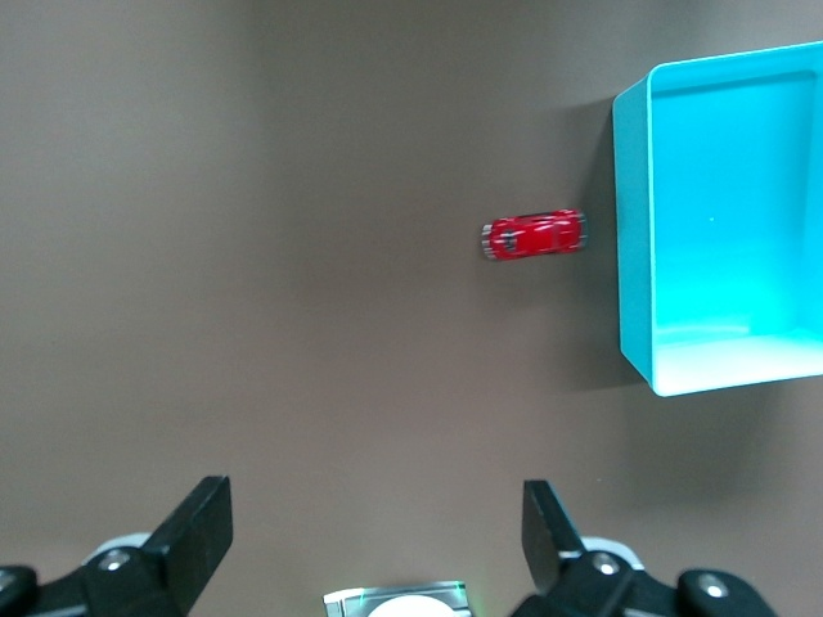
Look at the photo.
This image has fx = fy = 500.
approach-axis distance from the jaw tips to the red beetle toy ... 39.5 cm.
TCP lateral offset to the red beetle toy ... Right: 17.6 cm.
wrist-cam vertical offset from the gripper axis to the red beetle toy ... Up: 10.2 cm.
